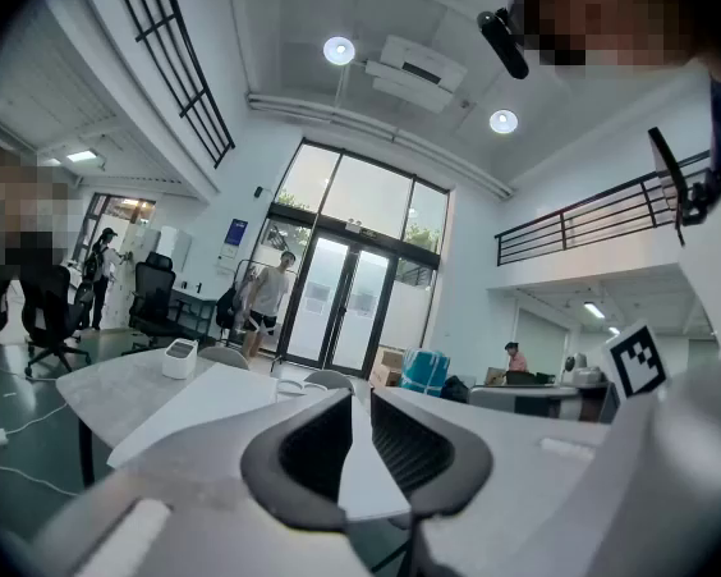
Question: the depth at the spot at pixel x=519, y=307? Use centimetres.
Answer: 373.0 centimetres

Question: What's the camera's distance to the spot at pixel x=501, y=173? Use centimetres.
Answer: 349.7 centimetres

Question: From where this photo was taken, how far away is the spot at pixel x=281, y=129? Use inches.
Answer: 123.2 inches

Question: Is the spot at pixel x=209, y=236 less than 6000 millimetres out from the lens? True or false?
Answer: true

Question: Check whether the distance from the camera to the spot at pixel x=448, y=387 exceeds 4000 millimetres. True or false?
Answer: false

